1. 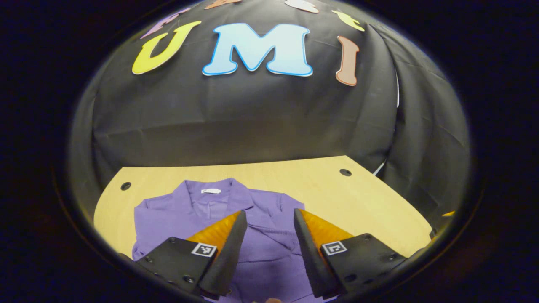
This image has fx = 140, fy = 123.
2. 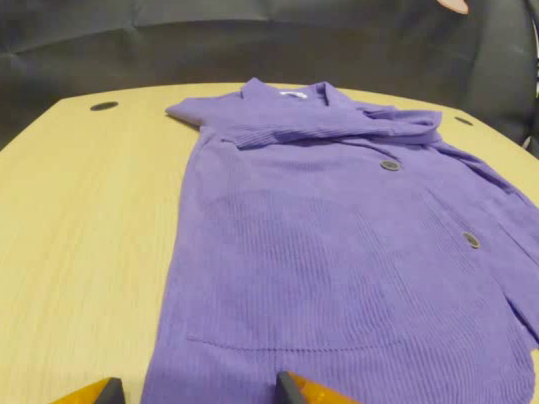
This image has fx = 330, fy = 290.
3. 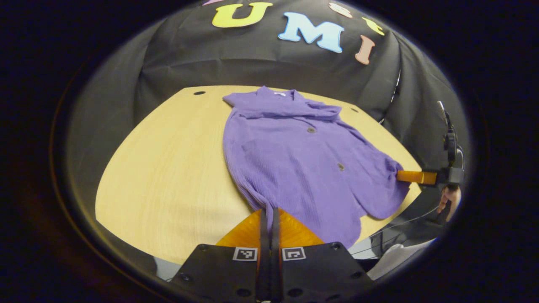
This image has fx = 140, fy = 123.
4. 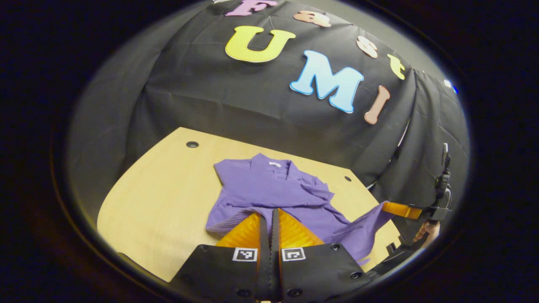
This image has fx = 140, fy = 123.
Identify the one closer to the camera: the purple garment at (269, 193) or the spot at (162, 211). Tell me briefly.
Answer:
The spot at (162, 211) is the nearer one.
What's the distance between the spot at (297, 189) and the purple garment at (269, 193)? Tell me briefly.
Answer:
I get 117 mm.
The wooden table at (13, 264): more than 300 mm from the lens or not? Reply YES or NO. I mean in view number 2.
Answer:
NO.
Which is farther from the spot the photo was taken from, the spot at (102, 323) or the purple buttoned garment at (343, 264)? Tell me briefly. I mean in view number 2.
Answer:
The purple buttoned garment at (343, 264) lies farther out.
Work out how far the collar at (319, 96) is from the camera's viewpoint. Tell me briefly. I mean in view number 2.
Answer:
644 mm, roughly.
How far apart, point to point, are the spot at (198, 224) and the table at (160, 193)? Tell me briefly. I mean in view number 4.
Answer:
roughly 154 mm
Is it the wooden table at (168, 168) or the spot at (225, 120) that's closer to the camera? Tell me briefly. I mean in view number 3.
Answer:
It's the wooden table at (168, 168).
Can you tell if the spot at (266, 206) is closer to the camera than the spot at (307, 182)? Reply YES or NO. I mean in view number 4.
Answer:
YES.
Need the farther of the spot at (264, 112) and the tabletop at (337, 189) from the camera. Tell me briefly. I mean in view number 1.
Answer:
The spot at (264, 112) is deeper.
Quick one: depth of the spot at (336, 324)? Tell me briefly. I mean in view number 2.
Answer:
The spot at (336, 324) sits about 183 mm away.
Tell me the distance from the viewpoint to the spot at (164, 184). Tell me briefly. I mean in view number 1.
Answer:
337 mm.
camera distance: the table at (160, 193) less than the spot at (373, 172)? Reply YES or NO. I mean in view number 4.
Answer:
YES.
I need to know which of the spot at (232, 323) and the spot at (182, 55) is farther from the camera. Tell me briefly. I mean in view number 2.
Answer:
The spot at (182, 55) is the farther one.
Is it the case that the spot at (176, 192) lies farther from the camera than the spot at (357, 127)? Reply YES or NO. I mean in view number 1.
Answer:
NO.
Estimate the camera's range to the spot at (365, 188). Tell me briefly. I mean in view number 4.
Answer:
Somewhere near 677 mm.
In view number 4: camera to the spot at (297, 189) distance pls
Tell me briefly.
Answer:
I'd say 463 mm.
